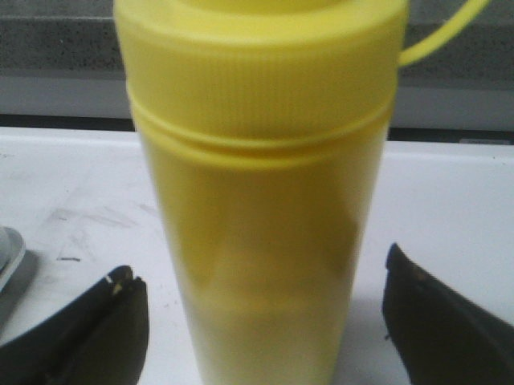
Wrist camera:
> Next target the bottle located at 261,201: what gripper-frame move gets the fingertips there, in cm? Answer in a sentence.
Go 0.1 cm to the left, 3.4 cm up and 1.1 cm back.
